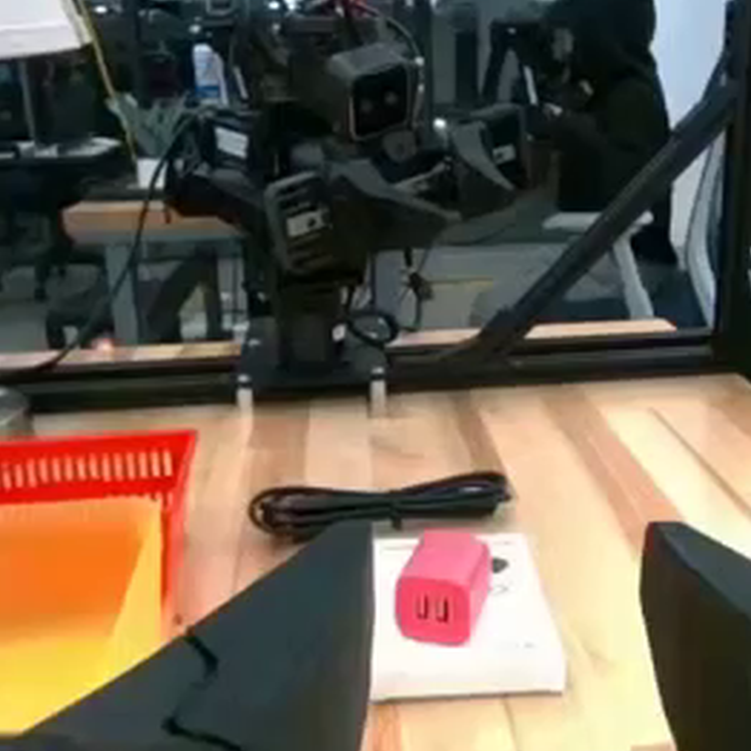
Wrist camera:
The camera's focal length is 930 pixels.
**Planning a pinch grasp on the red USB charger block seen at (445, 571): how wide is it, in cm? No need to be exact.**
4 centimetres

